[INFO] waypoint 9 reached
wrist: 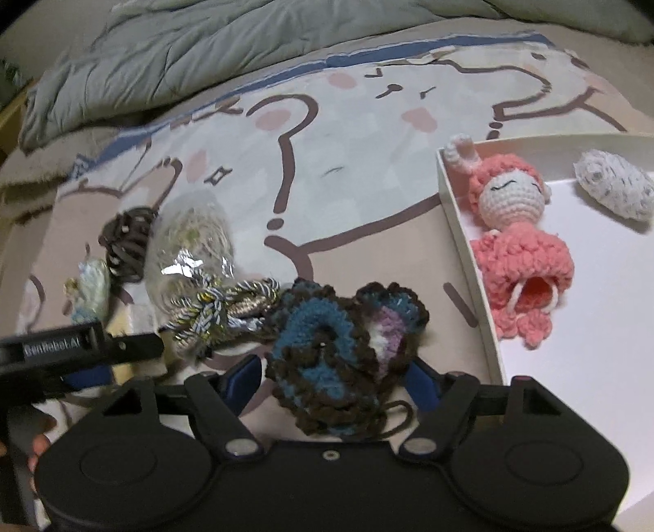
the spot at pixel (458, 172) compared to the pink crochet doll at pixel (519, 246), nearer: The pink crochet doll at pixel (519, 246)
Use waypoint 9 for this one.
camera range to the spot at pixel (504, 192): 15.7cm
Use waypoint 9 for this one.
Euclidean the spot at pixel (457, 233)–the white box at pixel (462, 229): 2.3cm
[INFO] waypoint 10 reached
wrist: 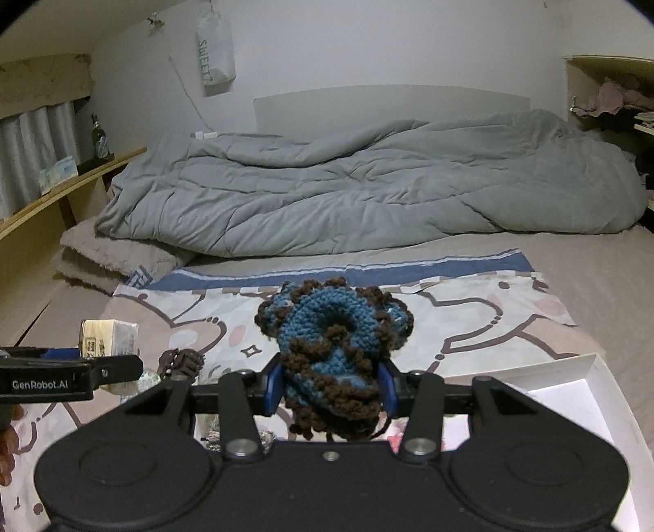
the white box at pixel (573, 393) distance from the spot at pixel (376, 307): 38.2cm
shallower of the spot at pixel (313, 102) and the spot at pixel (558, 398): The spot at pixel (558, 398)
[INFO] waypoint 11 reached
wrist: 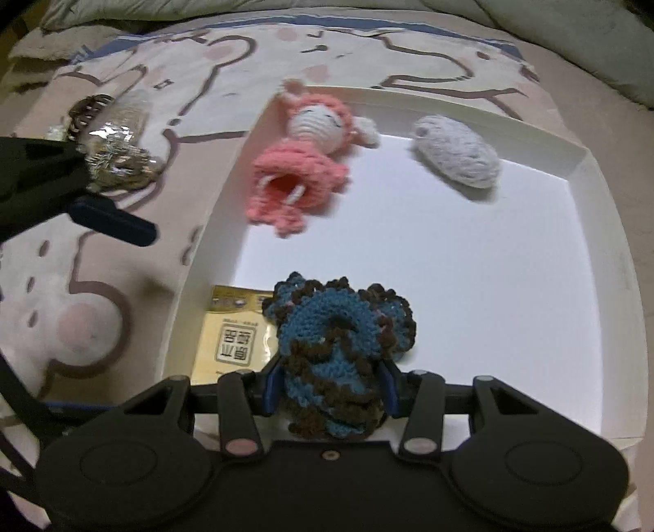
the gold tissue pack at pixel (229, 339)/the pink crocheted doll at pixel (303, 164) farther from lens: The pink crocheted doll
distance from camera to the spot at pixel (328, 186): 21.0cm
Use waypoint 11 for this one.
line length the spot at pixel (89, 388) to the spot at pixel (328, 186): 24.5cm
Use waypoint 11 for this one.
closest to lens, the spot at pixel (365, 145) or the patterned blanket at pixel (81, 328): The patterned blanket at pixel (81, 328)
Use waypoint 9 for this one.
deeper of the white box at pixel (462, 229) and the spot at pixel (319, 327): The white box at pixel (462, 229)
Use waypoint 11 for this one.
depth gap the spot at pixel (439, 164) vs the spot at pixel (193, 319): 6.3cm
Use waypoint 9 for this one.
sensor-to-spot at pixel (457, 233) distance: 17.7cm
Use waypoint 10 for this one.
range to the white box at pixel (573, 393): 30.4cm
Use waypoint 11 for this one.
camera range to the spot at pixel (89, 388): 17.2cm
